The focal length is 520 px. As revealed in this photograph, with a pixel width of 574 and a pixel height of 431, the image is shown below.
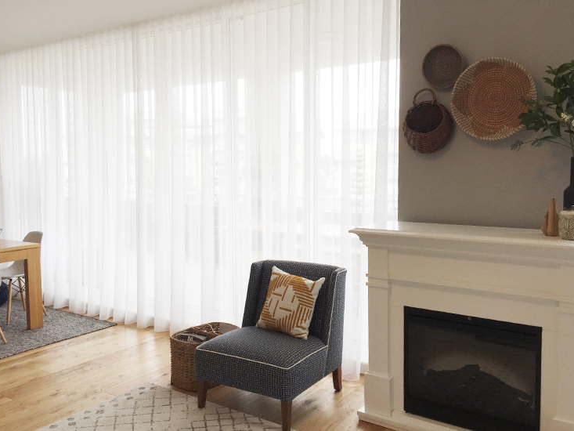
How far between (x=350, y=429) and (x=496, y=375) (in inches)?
32.0

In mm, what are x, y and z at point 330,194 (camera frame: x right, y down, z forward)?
(294, -142, 3574)

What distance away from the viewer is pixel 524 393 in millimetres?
2448

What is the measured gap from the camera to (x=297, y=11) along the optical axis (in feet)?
12.0

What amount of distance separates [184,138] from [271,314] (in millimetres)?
1870

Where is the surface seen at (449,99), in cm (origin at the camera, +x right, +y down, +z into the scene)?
(89, -64, 289)

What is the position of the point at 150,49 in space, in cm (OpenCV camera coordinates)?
(-117, -142, 450)

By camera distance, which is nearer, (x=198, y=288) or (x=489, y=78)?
(x=489, y=78)

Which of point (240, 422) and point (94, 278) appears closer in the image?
point (240, 422)

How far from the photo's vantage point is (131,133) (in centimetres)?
467

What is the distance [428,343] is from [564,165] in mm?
1111

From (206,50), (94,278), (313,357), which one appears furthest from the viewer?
(94,278)

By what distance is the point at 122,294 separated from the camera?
483 cm

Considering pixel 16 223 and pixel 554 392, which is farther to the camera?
pixel 16 223

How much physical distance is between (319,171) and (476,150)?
1113 mm

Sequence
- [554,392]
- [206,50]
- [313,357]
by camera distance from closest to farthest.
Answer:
[554,392]
[313,357]
[206,50]

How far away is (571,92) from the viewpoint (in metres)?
2.30

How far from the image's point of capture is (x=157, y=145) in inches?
175

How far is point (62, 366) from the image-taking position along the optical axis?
148 inches

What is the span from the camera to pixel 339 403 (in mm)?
3125

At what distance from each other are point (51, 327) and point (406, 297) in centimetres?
336

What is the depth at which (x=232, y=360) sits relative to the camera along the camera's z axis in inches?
111

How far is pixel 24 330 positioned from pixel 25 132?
2.19 meters
